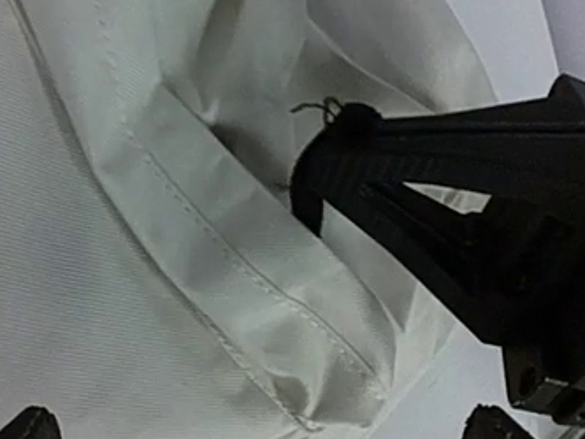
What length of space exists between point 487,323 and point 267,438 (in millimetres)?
85

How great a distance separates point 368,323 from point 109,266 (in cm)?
9.0

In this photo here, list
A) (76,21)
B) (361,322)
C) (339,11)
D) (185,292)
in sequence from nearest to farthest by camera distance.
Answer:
(76,21), (185,292), (361,322), (339,11)

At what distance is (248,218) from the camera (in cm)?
18.1

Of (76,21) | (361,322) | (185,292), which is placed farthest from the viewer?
(361,322)

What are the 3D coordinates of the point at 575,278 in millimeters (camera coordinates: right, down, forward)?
(74, 17, 145)

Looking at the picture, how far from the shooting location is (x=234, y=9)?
0.193 metres

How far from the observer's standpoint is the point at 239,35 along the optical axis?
19.2 cm

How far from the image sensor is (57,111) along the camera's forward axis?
163 mm

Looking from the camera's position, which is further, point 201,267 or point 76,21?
point 201,267

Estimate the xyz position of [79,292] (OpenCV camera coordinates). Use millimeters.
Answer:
(-60, 22, 162)

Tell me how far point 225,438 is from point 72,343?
0.060 meters

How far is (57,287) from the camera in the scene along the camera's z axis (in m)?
0.158

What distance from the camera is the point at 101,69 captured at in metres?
0.164

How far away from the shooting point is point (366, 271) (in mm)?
207

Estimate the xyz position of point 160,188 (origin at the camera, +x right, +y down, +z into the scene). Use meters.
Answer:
(-0.039, -0.009, 0.175)

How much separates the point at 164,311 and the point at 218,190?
0.040 metres

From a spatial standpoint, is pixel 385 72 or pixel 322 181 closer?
pixel 322 181

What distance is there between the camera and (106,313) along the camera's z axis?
166 mm

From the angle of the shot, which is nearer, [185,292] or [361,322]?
[185,292]

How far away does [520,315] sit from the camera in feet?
0.511

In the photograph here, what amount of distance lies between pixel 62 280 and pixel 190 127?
0.060m
